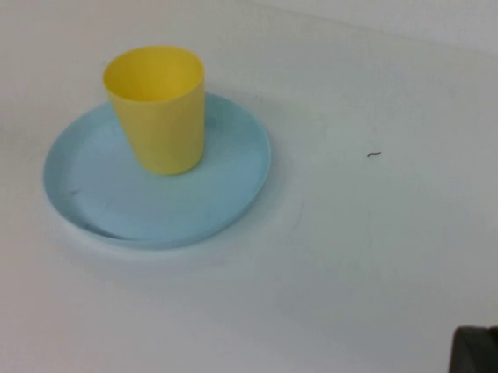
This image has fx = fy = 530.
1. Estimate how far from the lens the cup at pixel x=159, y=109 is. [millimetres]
387 mm
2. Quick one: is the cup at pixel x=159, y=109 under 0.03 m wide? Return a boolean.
False
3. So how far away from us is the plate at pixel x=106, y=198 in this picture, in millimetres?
440 mm
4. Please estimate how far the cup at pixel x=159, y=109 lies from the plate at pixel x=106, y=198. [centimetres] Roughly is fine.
10 cm
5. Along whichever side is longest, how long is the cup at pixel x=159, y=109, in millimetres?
101 mm
